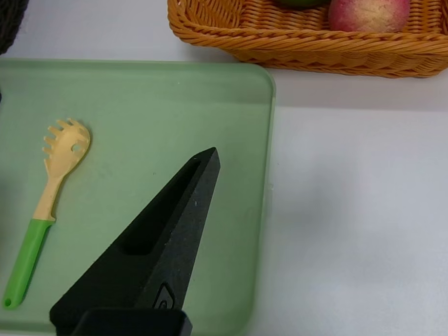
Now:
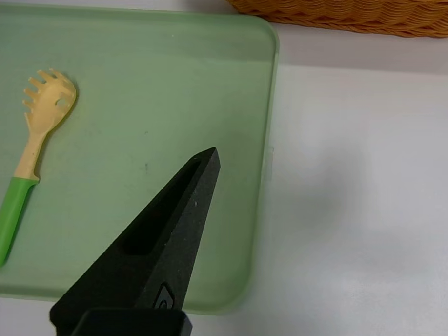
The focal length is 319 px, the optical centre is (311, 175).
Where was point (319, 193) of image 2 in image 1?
[317, 225]
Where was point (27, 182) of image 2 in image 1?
[44, 223]
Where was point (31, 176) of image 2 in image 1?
[48, 217]
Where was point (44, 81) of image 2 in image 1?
[61, 129]
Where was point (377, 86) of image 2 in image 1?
[367, 124]
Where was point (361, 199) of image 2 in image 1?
[356, 229]
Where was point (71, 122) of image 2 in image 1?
[86, 166]
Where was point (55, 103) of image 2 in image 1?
[71, 148]
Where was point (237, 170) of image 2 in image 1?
[240, 206]
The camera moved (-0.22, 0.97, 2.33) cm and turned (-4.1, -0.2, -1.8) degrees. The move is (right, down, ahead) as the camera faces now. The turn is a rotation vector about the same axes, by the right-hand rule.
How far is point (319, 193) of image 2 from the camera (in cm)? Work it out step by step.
Same point in image 1: (317, 225)
Lens distortion: small
With the camera's turn undone = (317, 225) rotated by (4.1, 0.2, 1.8) degrees = (317, 202)
Parallax in y = 202 - 193 = 9 px, too small to triangulate
Depth ≈ 27.9 cm
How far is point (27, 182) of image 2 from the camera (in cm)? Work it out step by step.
Same point in image 1: (44, 223)
Lens distortion: too large to triangulate
Depth ≈ 27.0 cm
